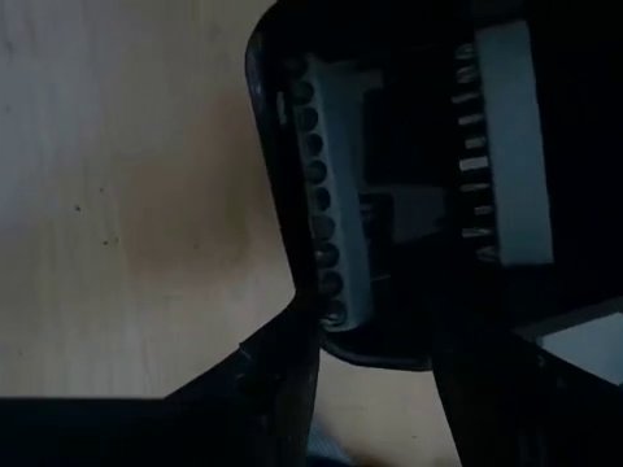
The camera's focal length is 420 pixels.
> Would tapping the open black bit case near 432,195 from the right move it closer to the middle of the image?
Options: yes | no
yes
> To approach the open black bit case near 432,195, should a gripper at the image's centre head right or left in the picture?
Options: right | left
right
